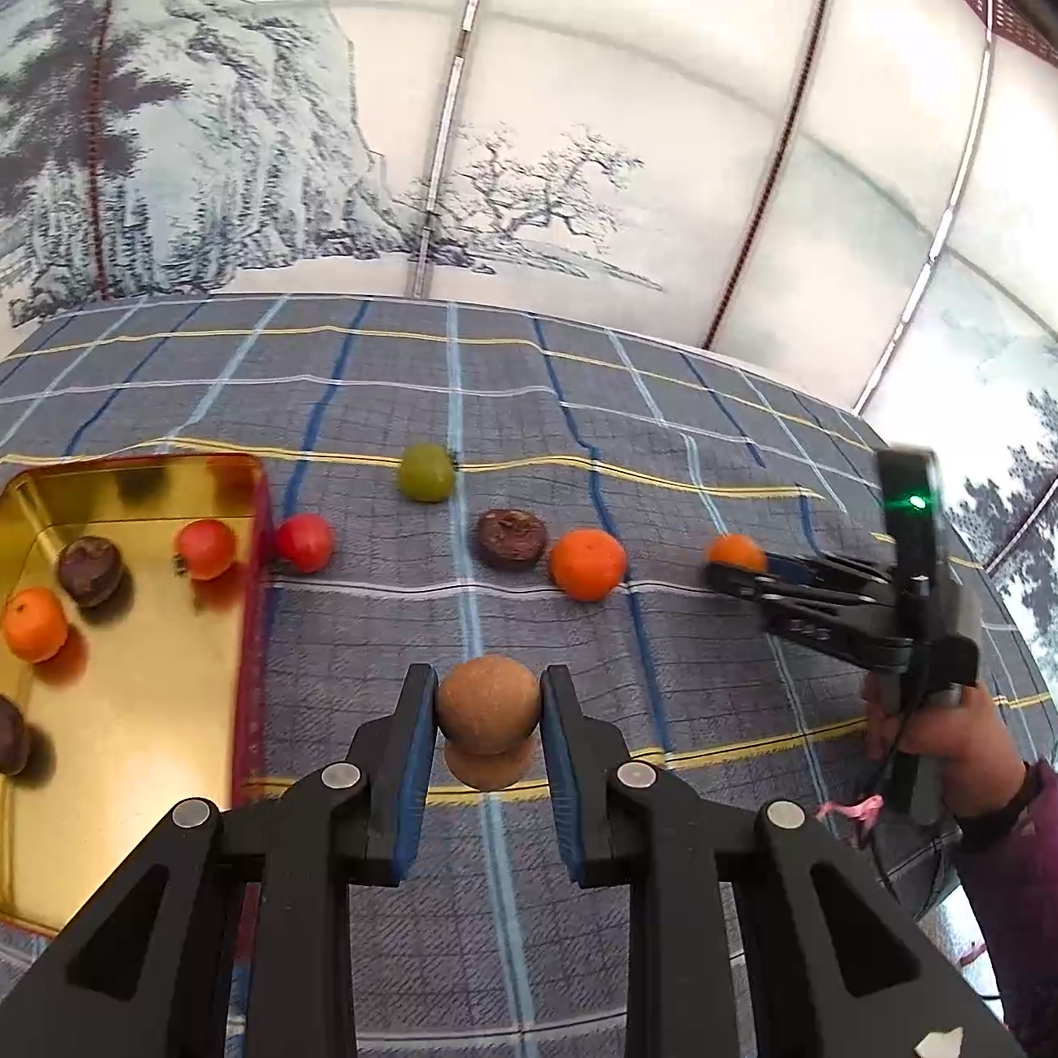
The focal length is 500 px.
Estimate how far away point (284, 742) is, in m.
0.195
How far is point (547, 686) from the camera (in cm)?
10.4
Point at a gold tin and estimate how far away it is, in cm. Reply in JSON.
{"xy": [86, 782], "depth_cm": 15.3}
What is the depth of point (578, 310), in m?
0.717
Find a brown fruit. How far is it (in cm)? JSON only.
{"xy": [487, 706], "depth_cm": 10.0}
